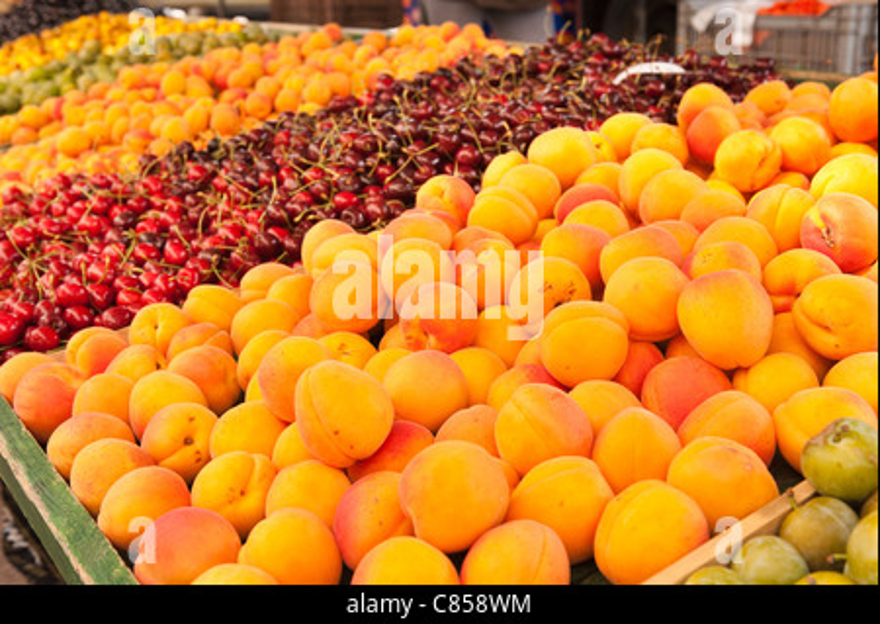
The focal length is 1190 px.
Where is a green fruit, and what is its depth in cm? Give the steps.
Location: (820, 531)
Opposite edges: (800, 554), (843, 503)
Size in the image = √((843 - 800)² + (554 - 503)²) = 67 px
Actual size ≈ 2.9 cm
Depth = focal length × actual size / size in the image = 1190 × 2.9 / 67 = 51.5 cm
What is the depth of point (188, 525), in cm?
57.8
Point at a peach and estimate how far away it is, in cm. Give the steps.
Location: (648, 531)
Opposite edges: (597, 566), (693, 501)
Size in the image = √((693 - 597)² + (566 - 501)²) = 116 px
Actual size ≈ 5.3 cm
Depth = focal length × actual size / size in the image = 1190 × 5.3 / 116 = 54.4 cm
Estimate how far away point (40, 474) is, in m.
0.71
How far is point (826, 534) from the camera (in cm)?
51.5
